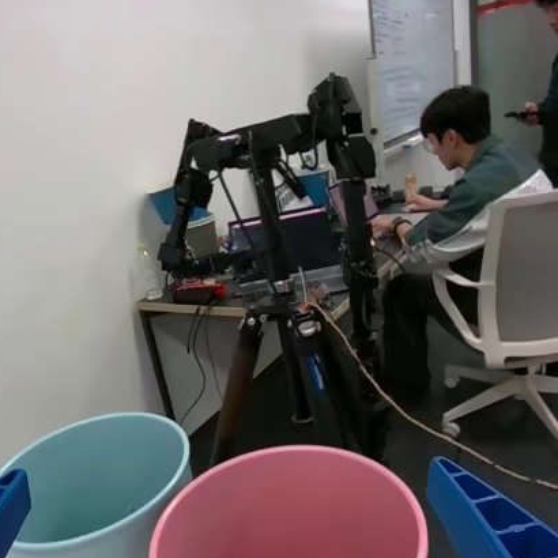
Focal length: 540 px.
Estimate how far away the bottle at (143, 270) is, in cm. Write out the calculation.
True span ~ 18.8 cm
Edge pixels: (137, 252), (153, 299)
Span in the image = sqrt((153 - 137)**2 + (299 - 252)**2) = 50 px
Depth = focal length * true span / span in the image = 540 * 18.8 / 50 = 203.0 cm
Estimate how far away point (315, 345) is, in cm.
85.4
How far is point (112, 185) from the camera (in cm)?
186.6
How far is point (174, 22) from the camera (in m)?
2.060
